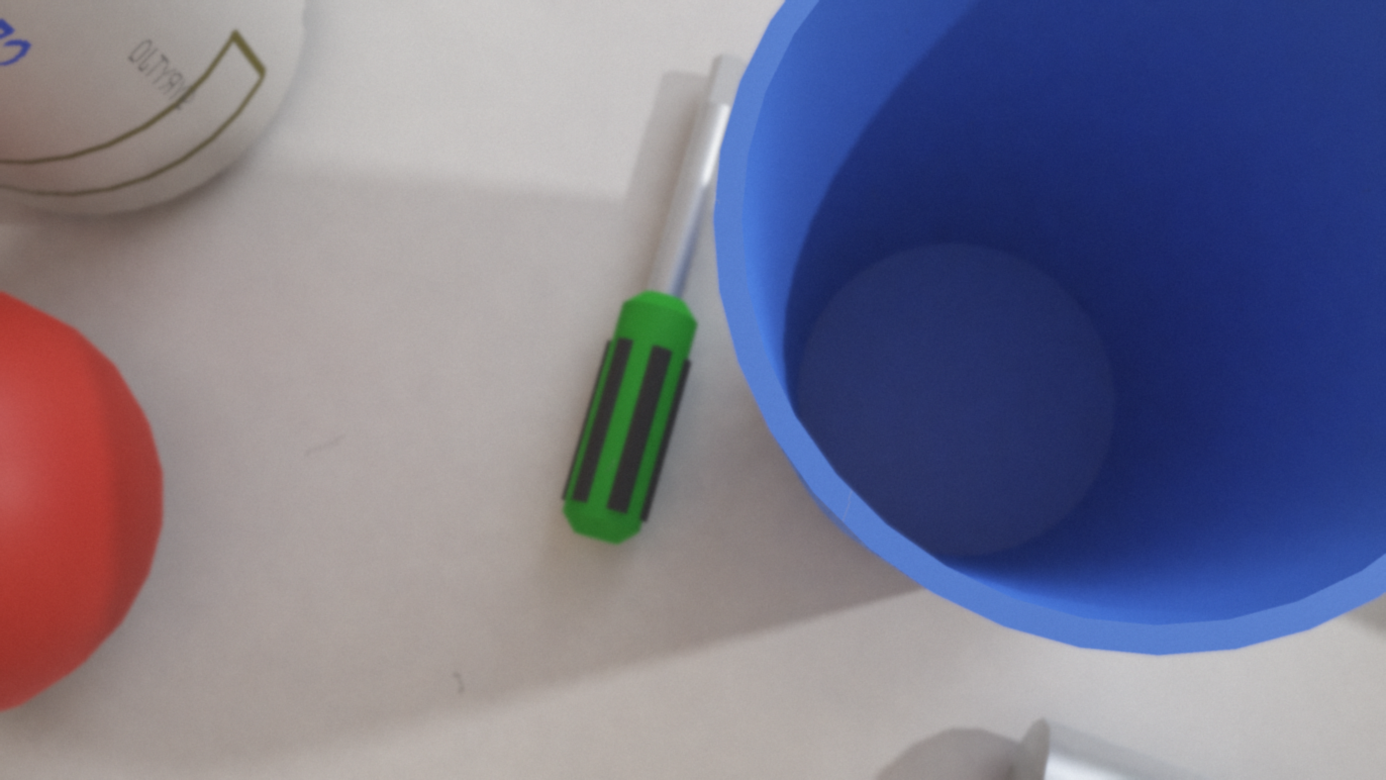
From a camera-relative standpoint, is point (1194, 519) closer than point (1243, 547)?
No

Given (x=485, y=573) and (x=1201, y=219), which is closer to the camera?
(x=1201, y=219)

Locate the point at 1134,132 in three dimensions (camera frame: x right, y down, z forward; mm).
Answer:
(64, -38, 210)

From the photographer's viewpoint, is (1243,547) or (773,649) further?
(773,649)

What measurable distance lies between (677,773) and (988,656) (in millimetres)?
58

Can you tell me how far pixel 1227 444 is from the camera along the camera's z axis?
208mm

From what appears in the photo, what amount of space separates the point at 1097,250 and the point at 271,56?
147 mm

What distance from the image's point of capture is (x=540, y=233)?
0.873ft

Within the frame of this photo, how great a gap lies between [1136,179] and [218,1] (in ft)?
0.48

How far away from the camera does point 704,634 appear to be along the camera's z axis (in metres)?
0.25

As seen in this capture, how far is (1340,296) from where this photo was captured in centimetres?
18.6

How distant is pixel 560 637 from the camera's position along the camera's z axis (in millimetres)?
253

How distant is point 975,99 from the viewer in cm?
20.9

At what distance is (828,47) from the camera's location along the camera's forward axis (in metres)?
0.17

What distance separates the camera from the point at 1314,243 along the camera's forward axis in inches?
7.51

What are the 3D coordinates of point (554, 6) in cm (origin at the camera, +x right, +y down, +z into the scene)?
(-2.6, -7.3, 27.4)

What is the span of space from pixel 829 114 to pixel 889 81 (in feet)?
0.04
